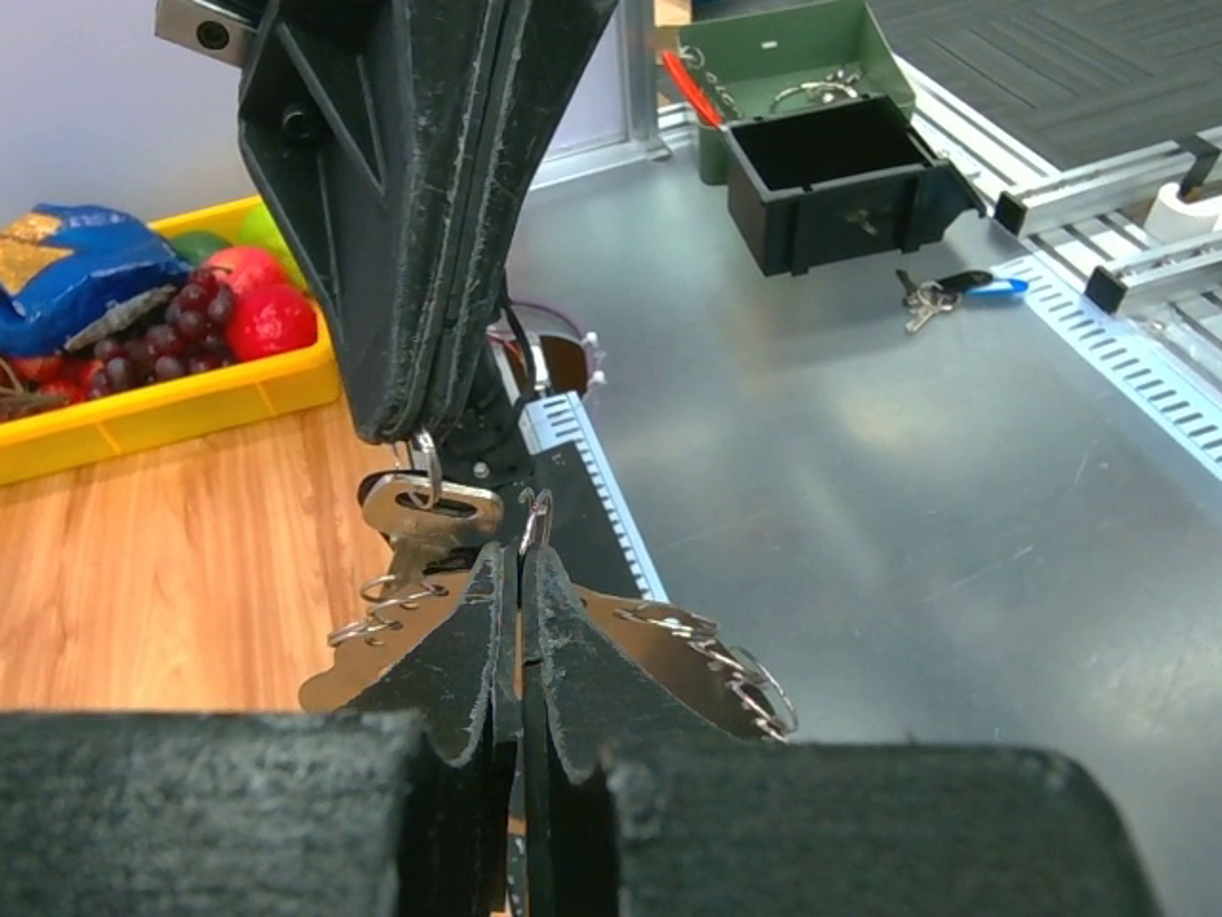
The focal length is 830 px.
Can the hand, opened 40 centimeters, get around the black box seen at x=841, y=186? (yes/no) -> Yes.
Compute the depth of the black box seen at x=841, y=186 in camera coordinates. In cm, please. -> Approx. 60.4 centimeters.
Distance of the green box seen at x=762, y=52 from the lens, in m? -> Approx. 0.838 meters.
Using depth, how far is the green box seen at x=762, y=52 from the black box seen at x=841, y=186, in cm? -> Approx. 31.9 centimeters.
